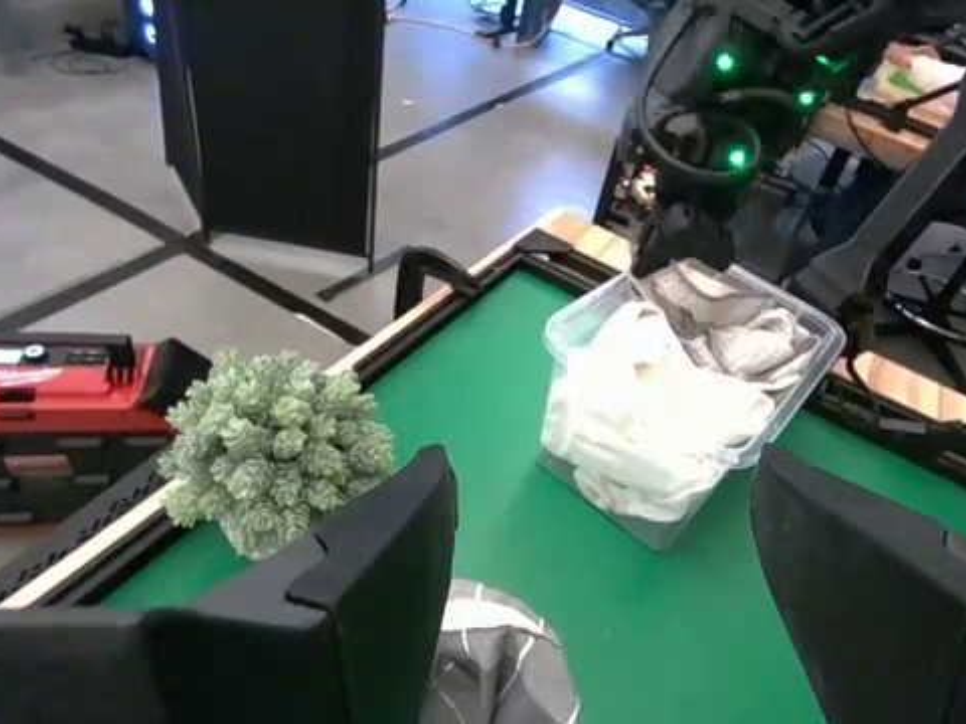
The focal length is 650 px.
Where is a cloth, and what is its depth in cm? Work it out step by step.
Location: (653, 419)
Opposite edges: (569, 360), (719, 478)
Apparent size = sqrt((719 - 569)^2 + (478 - 360)^2) = 191 px
Physical size ≈ 14.6 cm
Depth = focal length * physical size / apparent size = 650 * 14.6 / 191 = 49.7 cm
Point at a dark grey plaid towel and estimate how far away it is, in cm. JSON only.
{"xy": [502, 676], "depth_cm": 26.2}
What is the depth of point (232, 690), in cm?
4.4
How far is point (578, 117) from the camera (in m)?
3.495
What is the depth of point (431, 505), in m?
0.086
